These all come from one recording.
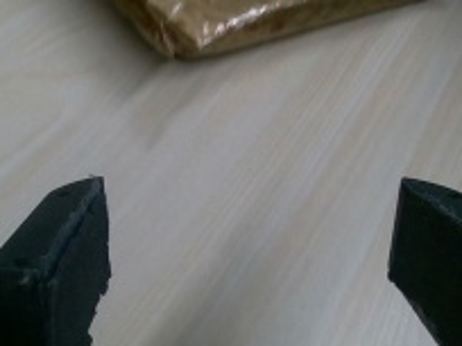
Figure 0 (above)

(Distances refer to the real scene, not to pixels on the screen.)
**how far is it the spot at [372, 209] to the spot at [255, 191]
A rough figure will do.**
Around 2 inches.

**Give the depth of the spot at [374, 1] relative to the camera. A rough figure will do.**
Roughly 10 inches from the viewpoint.

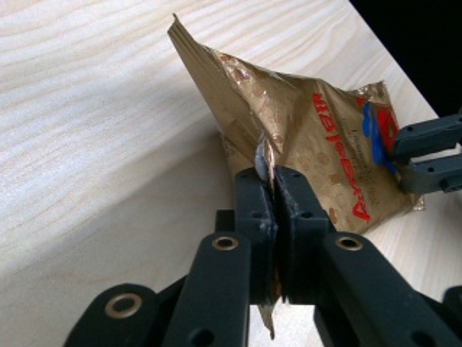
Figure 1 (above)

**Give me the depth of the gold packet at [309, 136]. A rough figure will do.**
The gold packet at [309, 136] sits about 5 inches away.

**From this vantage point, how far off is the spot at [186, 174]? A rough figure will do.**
Estimated at 5 inches.

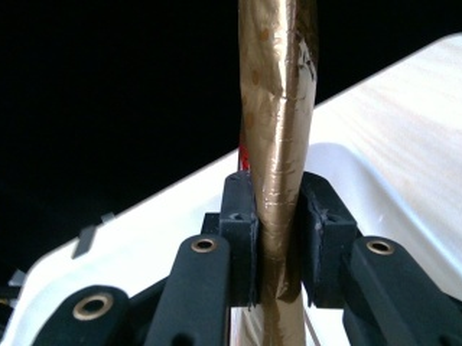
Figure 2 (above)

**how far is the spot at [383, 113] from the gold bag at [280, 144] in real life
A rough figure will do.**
Just about 12 inches.

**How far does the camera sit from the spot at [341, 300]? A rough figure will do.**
Its depth is about 3 inches.

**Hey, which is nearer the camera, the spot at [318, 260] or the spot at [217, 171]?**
It looks like the spot at [318, 260] is nearer.

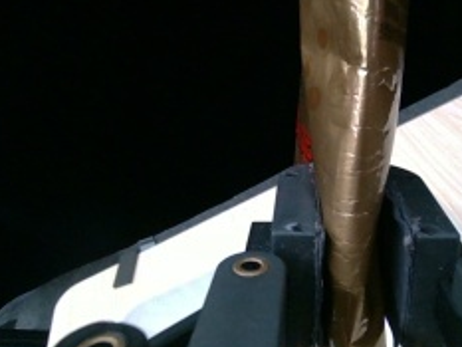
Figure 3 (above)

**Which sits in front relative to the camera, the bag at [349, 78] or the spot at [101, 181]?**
The bag at [349, 78] is nearer the lens.

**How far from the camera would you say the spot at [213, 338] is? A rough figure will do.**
2 inches or so.

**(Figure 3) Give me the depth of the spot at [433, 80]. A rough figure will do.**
About 41 inches from the camera.

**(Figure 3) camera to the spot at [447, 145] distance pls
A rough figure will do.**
Looks like 16 inches.

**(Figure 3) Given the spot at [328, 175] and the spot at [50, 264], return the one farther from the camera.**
Looks like the spot at [50, 264].

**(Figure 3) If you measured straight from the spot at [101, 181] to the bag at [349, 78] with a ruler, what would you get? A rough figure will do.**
Just about 43 inches.

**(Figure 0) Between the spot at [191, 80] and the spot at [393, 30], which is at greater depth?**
My answer is the spot at [393, 30].

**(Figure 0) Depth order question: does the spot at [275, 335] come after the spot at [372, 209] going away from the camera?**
no

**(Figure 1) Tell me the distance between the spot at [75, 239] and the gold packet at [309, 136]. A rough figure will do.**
Around 4 inches, point to point.

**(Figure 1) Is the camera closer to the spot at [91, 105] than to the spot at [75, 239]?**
no

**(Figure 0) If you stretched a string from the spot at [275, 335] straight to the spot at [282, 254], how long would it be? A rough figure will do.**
Somewhere around 1 inch.

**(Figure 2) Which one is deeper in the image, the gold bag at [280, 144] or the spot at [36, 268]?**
The spot at [36, 268] is more distant.

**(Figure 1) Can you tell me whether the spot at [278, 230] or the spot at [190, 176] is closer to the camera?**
The closer one is the spot at [278, 230].

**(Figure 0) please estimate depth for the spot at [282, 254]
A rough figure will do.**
It's about 7 inches away.

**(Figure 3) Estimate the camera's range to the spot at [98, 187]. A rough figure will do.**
44 inches or so.

